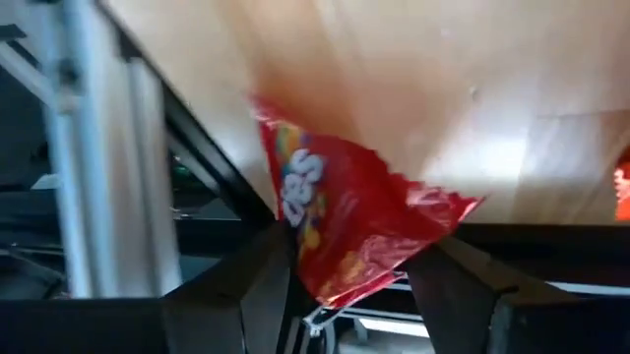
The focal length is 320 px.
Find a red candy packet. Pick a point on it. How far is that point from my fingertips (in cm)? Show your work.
Where the fingertips would meet: at (352, 231), depth ≈ 10.9 cm
Red candy packet: at (368, 216), depth ≈ 9.0 cm
Forward = object depth - fingertip depth = 9.0 - 10.9 = -1.9 cm
Right of the fingertips ≈ 0.3 cm
Down from the fingertips ≈ -0.7 cm
Straight-line distance = √(forward² + right² + down²) = √((-1.9)² + 0.3² + (-0.7)²) = 2.0 cm
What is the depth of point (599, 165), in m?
0.08
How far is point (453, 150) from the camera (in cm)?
8.9
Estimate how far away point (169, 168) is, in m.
0.10
